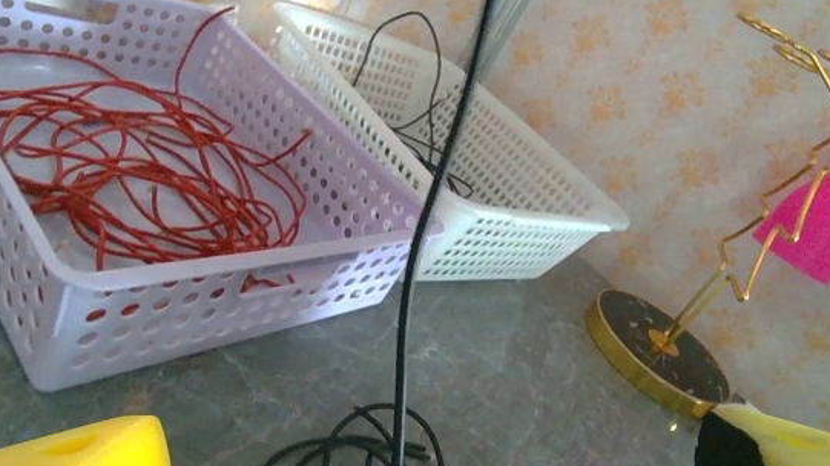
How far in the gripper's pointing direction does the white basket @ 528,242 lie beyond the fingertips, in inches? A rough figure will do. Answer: About 15 in.
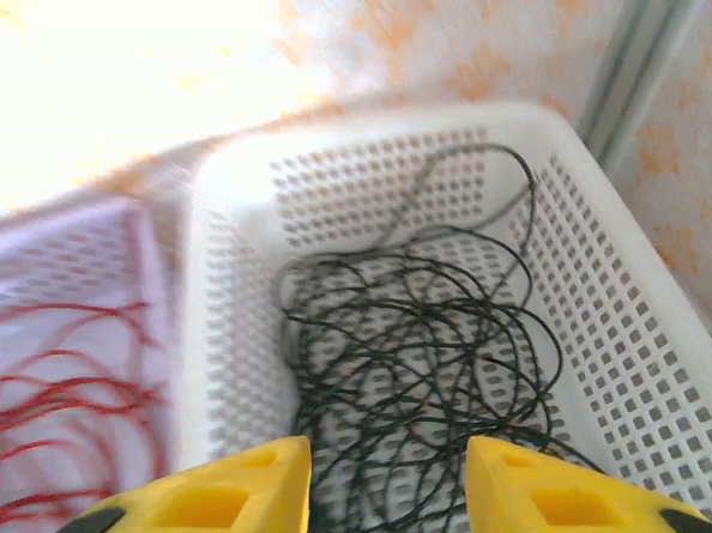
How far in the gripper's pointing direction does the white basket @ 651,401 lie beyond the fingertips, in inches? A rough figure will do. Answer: About 5 in.
